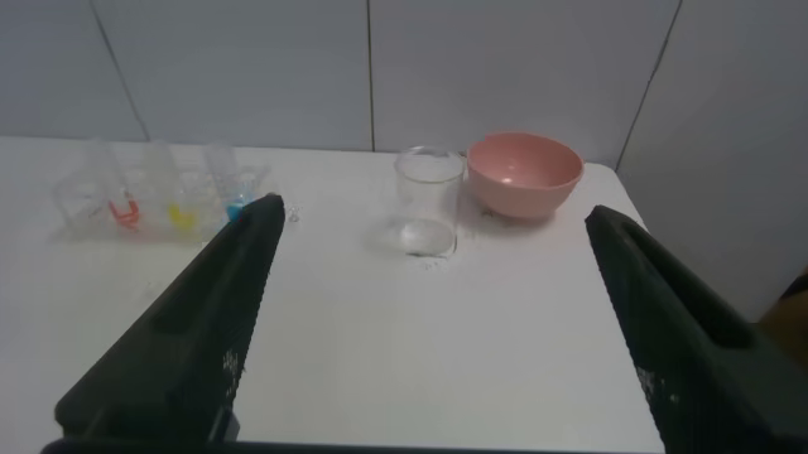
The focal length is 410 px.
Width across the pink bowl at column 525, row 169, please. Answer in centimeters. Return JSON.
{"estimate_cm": 14.6}
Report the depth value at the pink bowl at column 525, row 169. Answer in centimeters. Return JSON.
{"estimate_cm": 58.0}
